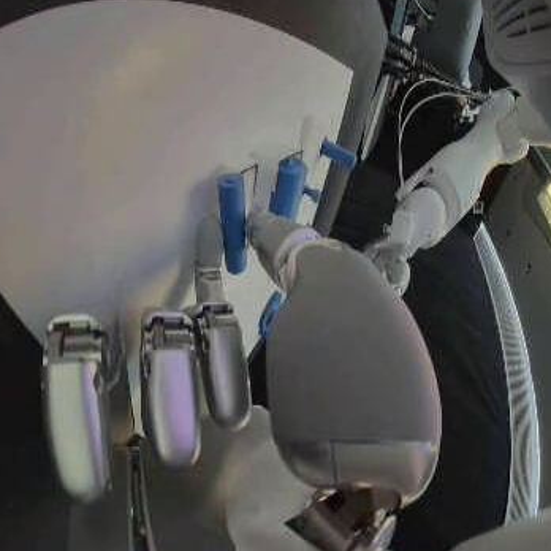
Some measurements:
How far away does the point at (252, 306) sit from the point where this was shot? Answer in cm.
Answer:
27.2 centimeters
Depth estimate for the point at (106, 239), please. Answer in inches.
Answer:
2.7 inches
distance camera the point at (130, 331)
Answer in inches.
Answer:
3.9 inches
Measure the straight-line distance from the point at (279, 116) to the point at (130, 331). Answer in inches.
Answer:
6.0 inches
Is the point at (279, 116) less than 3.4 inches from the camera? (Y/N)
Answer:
N
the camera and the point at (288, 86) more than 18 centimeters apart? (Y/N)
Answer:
N
